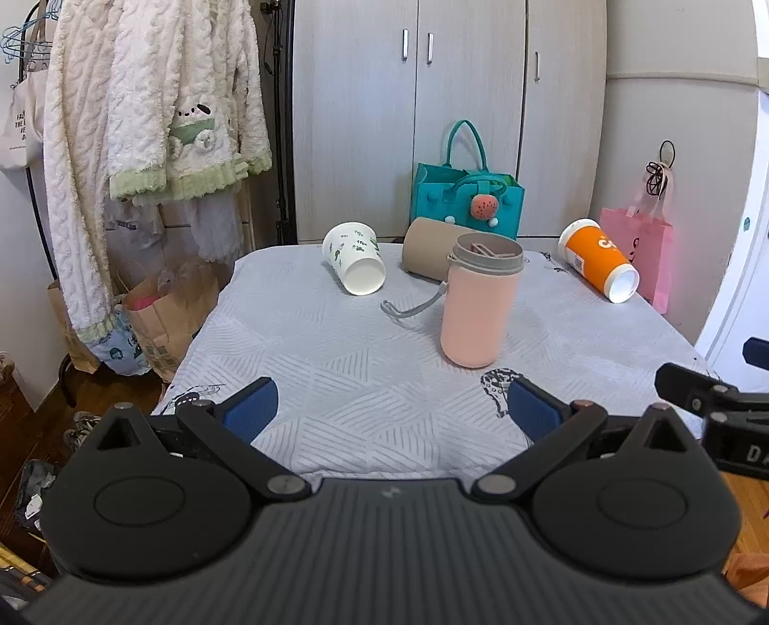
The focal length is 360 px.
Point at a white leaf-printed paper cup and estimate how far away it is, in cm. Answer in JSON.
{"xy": [351, 248], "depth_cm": 42.7}
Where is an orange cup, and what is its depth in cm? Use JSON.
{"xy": [586, 248], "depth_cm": 49.4}
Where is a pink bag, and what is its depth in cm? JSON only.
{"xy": [642, 235], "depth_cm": 85.8}
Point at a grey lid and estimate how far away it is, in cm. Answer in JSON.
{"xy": [484, 259], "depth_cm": 27.3}
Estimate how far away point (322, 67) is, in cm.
84.7
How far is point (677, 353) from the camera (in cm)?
34.9
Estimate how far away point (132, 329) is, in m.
0.88
